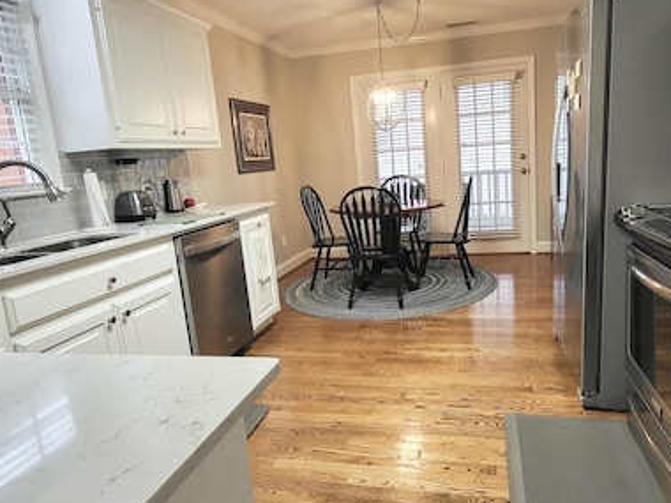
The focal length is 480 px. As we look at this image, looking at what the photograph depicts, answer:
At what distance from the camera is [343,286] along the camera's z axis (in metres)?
4.27

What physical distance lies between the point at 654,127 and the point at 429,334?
1774 mm

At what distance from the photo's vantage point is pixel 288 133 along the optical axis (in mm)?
5221

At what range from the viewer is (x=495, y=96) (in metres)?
4.76

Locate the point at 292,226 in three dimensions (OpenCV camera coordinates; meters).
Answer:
(-0.45, -0.28, 5.21)

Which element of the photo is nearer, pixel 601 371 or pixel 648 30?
pixel 648 30

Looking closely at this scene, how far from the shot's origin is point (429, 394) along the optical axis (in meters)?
2.34

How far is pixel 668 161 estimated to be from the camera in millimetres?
1717

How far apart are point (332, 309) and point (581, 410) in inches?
77.6

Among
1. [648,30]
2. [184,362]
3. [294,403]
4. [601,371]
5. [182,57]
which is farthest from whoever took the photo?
[182,57]

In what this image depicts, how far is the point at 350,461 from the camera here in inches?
75.3

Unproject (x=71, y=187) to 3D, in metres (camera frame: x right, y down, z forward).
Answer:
(-1.37, -0.34, 2.60)

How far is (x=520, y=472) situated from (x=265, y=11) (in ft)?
12.1

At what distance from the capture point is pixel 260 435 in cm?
215

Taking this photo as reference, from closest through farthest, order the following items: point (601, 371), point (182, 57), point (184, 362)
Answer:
point (184, 362) → point (601, 371) → point (182, 57)

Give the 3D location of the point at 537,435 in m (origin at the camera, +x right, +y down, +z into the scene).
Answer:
(0.83, 0.74, 1.91)

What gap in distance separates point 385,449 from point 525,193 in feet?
12.3

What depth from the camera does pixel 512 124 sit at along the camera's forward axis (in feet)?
15.6

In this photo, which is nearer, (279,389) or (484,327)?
(279,389)

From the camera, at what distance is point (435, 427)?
2059mm

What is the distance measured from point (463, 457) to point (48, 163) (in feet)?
7.85

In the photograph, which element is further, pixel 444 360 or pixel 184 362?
pixel 444 360

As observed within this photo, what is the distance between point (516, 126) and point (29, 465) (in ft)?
16.4
